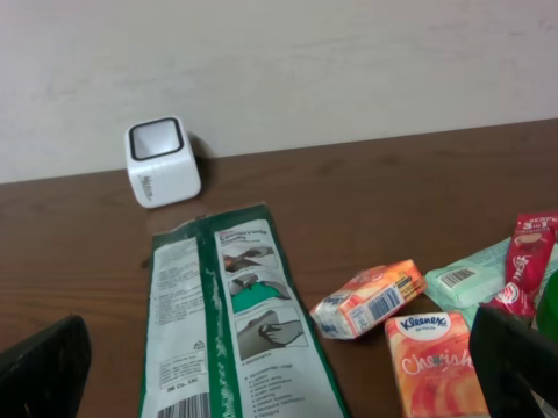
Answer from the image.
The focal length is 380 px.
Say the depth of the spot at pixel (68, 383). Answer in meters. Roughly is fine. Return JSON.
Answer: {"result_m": 0.09}
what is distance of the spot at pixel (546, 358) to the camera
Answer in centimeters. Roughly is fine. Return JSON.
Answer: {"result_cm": 7}
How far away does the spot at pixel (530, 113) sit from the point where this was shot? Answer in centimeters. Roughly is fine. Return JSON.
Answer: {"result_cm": 57}
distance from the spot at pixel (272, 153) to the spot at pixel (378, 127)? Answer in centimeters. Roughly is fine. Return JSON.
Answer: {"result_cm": 17}
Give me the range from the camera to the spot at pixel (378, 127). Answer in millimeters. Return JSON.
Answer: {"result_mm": 596}
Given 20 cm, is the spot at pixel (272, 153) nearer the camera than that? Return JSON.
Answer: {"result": false}
